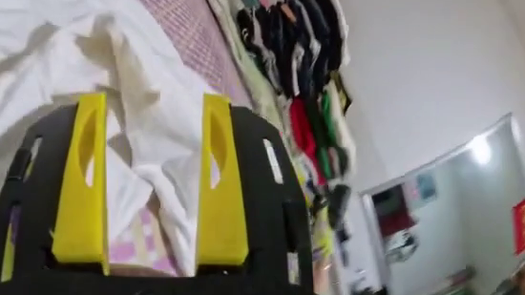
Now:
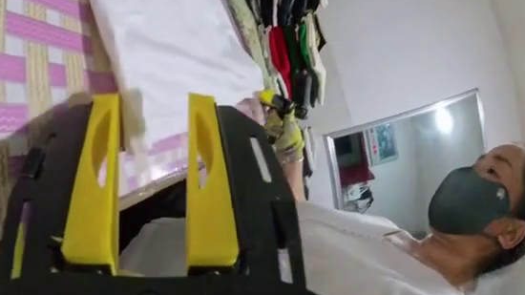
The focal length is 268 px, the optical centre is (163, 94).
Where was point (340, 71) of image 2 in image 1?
[370, 126]
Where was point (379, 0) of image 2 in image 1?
[402, 42]
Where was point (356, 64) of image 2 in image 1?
[387, 114]
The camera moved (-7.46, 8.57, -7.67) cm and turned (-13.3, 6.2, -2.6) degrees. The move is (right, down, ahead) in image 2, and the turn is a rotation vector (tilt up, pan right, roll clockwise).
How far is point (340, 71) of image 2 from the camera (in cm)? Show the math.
Match in image 1: (370, 126)
Lens distortion: too large to triangulate
Depth ≈ 225.2 cm
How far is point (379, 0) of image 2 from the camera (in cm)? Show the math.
Match in image 1: (402, 42)
Lens distortion: too large to triangulate
Depth ≈ 204.5 cm
